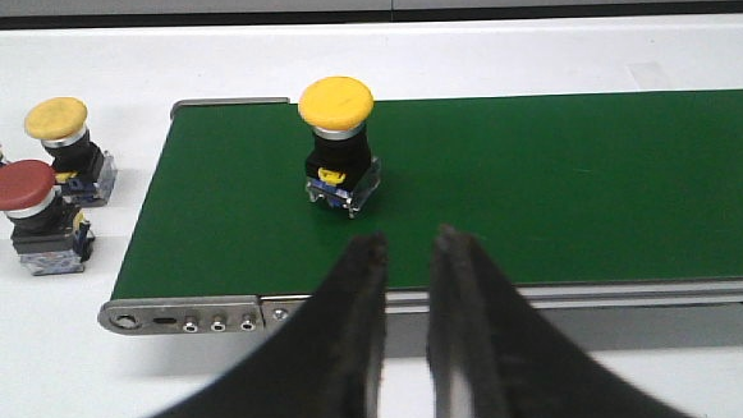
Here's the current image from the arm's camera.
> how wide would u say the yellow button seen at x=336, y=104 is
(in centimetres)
3.7 centimetres
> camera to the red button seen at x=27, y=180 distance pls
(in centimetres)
36.8 centimetres
